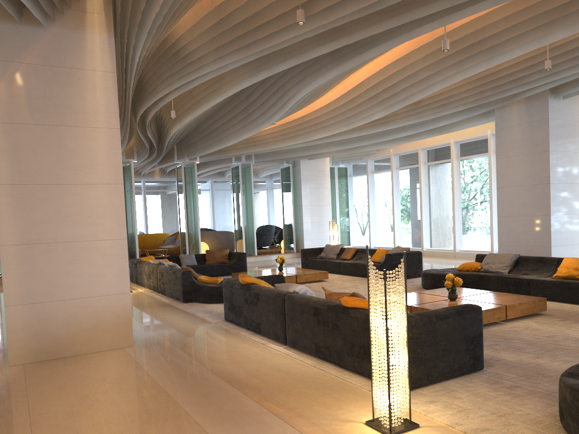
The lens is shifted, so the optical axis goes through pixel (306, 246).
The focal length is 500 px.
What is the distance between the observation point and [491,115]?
458 inches

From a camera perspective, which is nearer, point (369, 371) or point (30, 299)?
point (369, 371)

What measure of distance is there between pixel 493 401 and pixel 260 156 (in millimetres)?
14854

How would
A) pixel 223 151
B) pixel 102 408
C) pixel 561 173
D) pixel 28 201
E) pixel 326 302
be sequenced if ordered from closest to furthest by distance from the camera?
pixel 102 408 < pixel 326 302 < pixel 28 201 < pixel 561 173 < pixel 223 151

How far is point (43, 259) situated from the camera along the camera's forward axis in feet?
17.5

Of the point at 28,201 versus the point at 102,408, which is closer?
the point at 102,408

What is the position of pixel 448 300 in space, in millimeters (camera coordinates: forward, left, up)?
(6589, -1856, -723)

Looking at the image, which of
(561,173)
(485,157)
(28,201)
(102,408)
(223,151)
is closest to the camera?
(102,408)

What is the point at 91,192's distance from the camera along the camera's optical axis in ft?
18.2

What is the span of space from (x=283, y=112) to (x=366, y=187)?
31.0 ft

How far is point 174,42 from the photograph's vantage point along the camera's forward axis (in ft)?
23.3

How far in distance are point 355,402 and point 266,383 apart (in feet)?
2.88

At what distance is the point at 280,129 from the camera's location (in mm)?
13557

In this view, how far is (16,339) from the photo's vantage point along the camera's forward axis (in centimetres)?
521

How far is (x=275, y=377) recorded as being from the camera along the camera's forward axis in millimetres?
4419

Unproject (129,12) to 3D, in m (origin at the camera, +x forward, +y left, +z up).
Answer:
(5.42, 1.92, 2.52)

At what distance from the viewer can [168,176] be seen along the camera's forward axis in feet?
73.3

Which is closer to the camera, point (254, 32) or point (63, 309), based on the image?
point (63, 309)

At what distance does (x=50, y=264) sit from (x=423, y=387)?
13.2 feet

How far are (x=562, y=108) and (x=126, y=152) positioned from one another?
1307 cm

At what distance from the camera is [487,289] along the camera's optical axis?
837 centimetres

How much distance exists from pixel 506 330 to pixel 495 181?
9.15 m

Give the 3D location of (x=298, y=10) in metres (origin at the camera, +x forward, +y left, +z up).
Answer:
(5.39, 0.09, 2.53)
